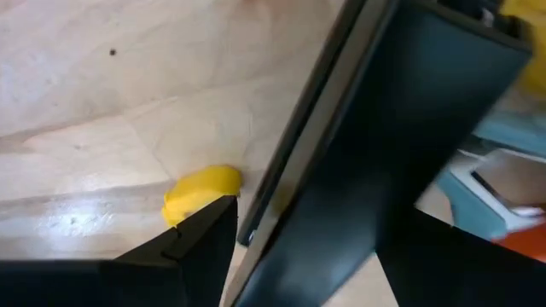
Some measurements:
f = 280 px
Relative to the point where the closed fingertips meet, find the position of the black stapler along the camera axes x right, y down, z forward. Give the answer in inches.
(0.4, -1.0, -2.0)

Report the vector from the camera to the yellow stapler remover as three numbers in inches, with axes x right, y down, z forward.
(-1.3, 0.7, 5.1)

